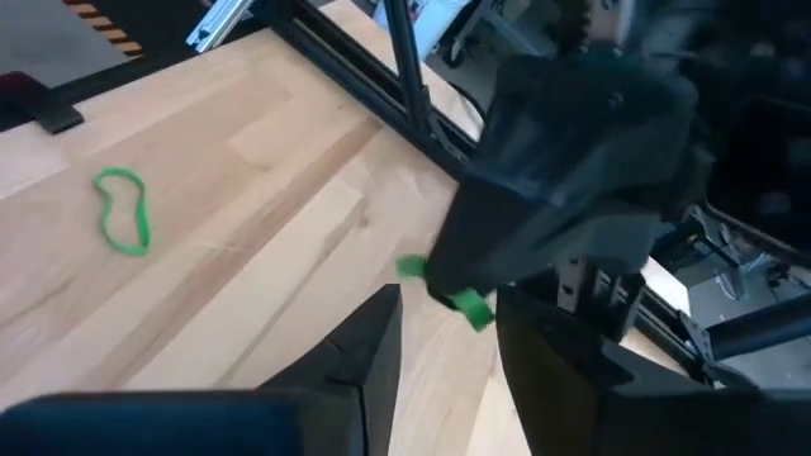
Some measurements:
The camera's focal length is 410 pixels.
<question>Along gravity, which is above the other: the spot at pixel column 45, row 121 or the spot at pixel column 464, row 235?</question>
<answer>The spot at pixel column 464, row 235.</answer>
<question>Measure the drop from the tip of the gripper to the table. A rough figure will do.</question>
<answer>9 in.</answer>
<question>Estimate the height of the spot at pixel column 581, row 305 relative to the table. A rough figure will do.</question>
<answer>8 in.</answer>
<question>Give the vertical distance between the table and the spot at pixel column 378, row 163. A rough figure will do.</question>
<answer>0 in.</answer>
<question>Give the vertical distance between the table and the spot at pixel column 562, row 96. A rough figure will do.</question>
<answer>10 in.</answer>
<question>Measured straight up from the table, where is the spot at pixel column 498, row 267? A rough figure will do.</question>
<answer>9 in.</answer>
